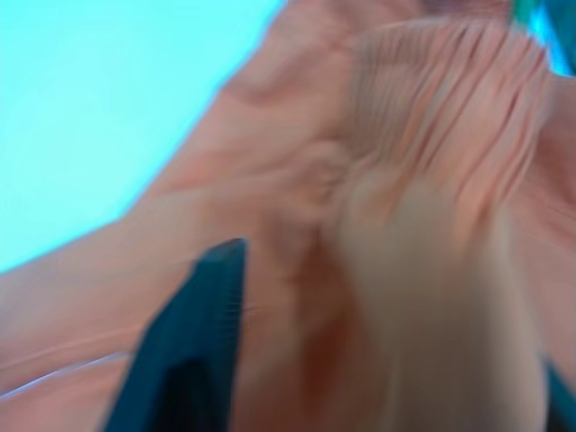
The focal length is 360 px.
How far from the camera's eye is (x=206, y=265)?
0.275ft

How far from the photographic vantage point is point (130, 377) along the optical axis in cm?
6.3

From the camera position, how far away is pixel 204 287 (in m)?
0.076

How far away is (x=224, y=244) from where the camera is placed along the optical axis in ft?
0.314

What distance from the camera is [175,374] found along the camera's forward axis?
6.2 cm

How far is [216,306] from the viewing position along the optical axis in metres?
0.071

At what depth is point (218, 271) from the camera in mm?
80

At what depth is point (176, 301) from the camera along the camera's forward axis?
75mm

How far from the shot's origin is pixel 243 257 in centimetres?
8.9
